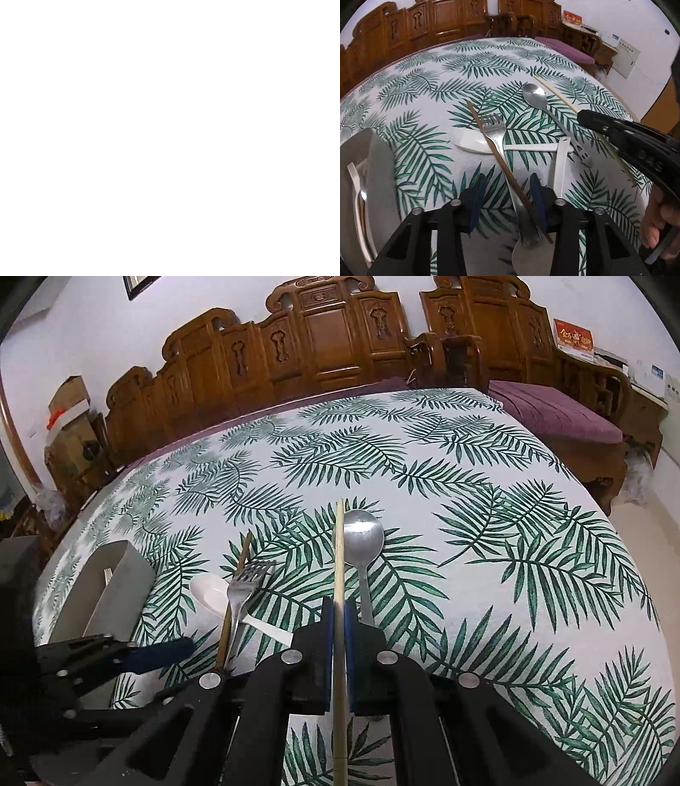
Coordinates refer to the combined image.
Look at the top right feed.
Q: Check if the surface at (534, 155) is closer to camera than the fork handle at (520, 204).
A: nope
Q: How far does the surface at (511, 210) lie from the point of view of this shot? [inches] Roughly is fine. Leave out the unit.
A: 5
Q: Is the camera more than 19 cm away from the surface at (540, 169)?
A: nope
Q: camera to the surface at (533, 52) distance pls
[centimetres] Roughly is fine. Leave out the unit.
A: 39
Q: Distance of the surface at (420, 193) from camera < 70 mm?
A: nope
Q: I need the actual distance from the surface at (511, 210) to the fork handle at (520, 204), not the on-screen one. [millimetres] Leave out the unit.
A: 10
